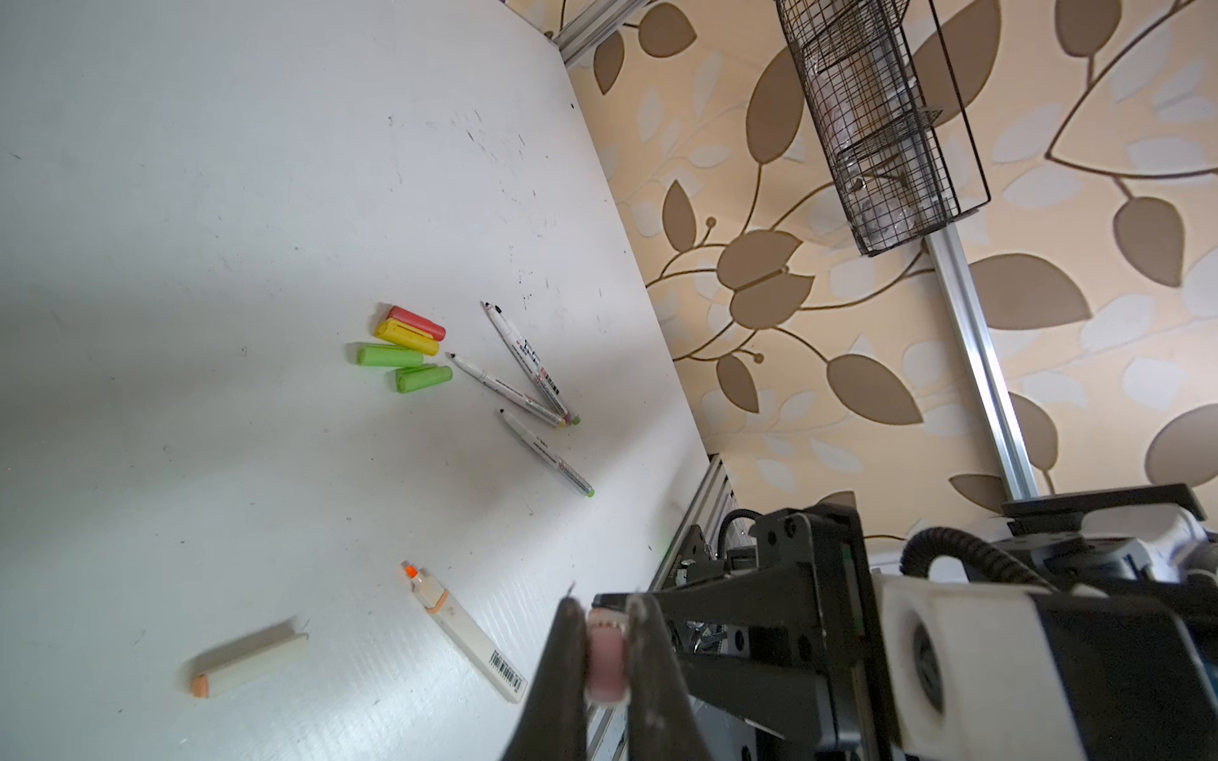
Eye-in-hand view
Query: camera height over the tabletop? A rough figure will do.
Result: 0.26 metres
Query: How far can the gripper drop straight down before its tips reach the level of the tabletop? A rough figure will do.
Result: 0.19 metres
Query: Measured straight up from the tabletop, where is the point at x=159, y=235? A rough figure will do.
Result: 0.00 metres
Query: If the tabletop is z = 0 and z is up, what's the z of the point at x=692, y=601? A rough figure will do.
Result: 0.18 metres
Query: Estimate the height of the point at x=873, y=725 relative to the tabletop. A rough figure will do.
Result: 0.23 metres
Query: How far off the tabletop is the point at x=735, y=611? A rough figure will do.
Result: 0.20 metres
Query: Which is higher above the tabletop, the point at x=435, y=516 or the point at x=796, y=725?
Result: The point at x=796, y=725
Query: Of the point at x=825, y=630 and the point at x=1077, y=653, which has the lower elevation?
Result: The point at x=825, y=630
